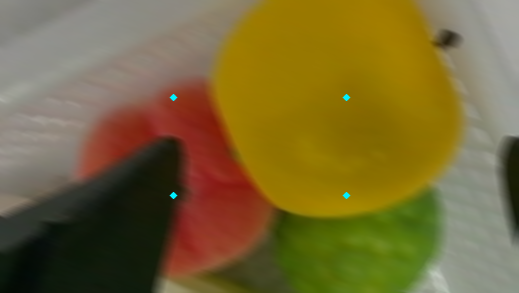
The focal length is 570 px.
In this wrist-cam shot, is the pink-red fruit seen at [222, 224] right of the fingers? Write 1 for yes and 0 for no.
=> 0
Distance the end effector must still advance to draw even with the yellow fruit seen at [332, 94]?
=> 0.9 inches
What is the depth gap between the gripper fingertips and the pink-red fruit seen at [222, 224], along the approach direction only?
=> 0.4 inches
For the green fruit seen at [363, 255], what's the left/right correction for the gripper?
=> Right: 0.3 inches
